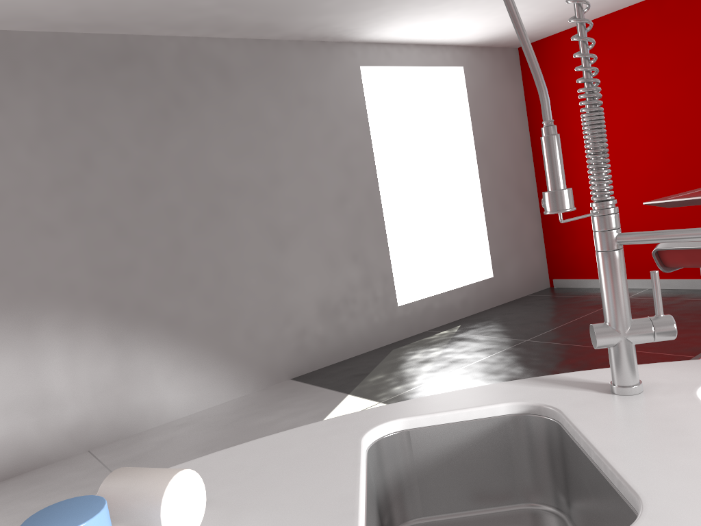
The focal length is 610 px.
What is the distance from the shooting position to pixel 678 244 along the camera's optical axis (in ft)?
8.69

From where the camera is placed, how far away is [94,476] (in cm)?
338

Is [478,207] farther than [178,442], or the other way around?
[478,207]

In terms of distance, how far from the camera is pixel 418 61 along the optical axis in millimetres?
5589

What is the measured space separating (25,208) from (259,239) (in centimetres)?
158

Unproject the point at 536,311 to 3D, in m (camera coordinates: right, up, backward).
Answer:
(1.73, -0.45, -5.64)

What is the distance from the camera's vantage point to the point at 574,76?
601 cm

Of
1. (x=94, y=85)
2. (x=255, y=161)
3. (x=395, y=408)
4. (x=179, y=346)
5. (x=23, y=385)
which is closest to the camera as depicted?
(x=395, y=408)

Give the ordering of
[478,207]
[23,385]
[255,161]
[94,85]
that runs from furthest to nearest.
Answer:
1. [478,207]
2. [255,161]
3. [94,85]
4. [23,385]

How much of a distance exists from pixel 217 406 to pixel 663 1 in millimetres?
4983

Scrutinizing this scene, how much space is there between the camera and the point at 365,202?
5180 millimetres

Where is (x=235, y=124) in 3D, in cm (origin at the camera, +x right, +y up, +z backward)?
(-85, 102, -448)

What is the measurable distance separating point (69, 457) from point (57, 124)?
206 cm

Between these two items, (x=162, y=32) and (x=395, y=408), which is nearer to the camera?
(x=395, y=408)

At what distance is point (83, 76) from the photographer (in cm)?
385

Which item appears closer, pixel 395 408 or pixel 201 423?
pixel 395 408

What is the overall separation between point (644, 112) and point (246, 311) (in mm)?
4000

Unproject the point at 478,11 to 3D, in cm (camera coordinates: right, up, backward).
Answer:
(103, 201, -486)

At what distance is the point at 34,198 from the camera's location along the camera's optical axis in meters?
3.67

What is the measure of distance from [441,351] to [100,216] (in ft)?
8.78

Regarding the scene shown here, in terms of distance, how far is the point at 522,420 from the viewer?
3.34ft

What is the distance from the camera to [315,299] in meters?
4.86

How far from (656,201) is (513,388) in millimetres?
2676
